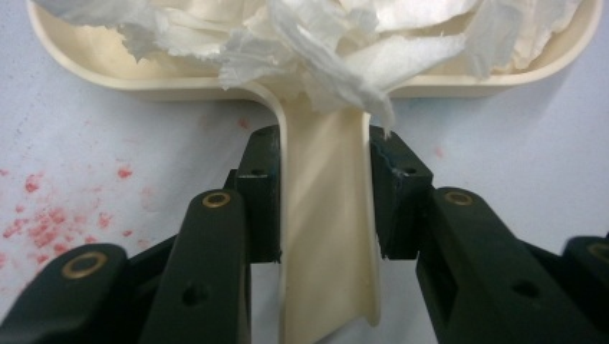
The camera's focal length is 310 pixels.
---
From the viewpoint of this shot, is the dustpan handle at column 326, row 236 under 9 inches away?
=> yes
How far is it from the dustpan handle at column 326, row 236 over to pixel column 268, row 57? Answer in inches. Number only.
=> 2.0
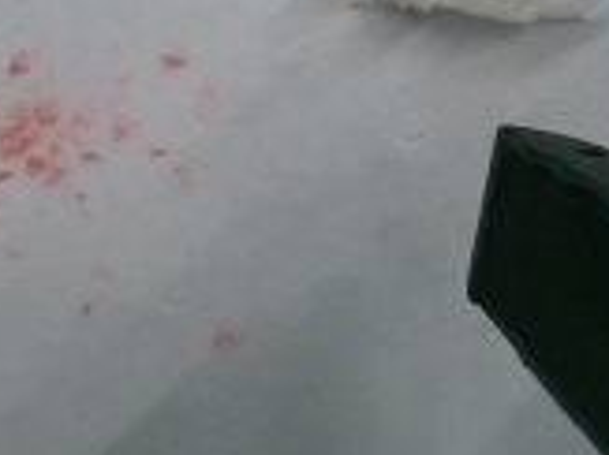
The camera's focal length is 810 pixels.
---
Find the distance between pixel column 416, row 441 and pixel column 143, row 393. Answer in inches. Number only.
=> 1.7
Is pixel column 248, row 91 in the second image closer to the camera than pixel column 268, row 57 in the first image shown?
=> no
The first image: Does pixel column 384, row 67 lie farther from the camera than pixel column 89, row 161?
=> no
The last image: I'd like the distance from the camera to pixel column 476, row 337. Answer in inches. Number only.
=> 5.3
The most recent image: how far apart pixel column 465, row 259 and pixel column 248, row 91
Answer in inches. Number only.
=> 2.0
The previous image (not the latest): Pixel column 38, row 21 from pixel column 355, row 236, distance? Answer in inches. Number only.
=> 4.3
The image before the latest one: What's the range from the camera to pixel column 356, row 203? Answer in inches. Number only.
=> 3.7
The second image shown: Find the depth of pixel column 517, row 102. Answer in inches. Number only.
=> 6.0
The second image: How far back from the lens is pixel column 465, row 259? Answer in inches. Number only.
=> 5.5
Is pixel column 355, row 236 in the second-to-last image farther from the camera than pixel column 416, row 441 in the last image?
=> no
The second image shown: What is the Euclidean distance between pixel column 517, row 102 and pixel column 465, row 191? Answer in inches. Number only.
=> 0.8
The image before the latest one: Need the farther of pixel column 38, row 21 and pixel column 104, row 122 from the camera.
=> pixel column 104, row 122
